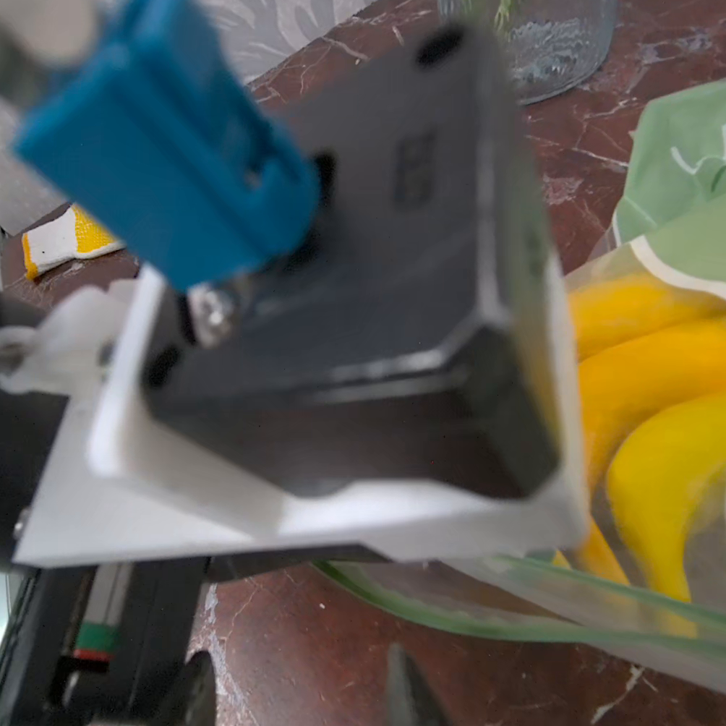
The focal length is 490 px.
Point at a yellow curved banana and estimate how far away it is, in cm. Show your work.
Pixel: (623, 309)
Endpoints: (636, 273), (655, 330)
Span in the image = √((655 - 636)² + (330 - 273)²) = 60 px
Real span ≈ 2.2 cm
Depth = focal length · real span / span in the image = 490 · 2.2 / 60 = 18.0 cm
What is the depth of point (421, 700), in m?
0.078
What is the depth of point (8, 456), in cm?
9.4
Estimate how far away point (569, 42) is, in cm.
34.0
